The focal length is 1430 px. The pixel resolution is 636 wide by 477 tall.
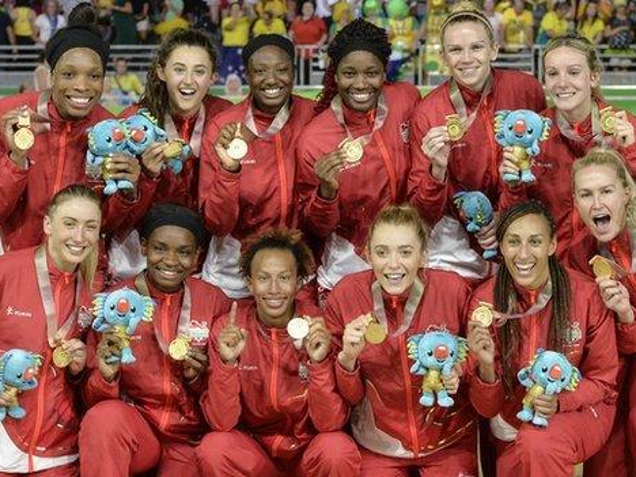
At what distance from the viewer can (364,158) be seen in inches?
224

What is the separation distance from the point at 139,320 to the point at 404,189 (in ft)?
4.07

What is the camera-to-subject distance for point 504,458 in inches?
210

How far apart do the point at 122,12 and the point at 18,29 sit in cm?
128

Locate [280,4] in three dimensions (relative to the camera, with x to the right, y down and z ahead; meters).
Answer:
(-0.42, -2.61, 16.02)

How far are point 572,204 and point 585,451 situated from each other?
101cm

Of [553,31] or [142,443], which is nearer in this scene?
[142,443]

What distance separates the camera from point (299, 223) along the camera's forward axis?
228 inches

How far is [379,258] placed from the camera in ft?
17.4

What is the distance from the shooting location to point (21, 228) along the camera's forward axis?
226 inches

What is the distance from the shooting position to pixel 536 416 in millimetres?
5136

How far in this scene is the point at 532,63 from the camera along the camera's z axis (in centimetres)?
1431

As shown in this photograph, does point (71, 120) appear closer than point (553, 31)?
Yes

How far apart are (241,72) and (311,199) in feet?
31.0

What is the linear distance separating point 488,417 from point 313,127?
1.34m

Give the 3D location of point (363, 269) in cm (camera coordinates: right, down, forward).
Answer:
(18, 13, 575)

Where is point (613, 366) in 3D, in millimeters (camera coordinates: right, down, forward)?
(1100, 475, 5311)

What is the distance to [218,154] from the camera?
548cm

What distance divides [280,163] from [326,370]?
959 mm

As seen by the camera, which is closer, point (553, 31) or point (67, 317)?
point (67, 317)

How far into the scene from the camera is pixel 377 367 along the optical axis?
17.7 ft
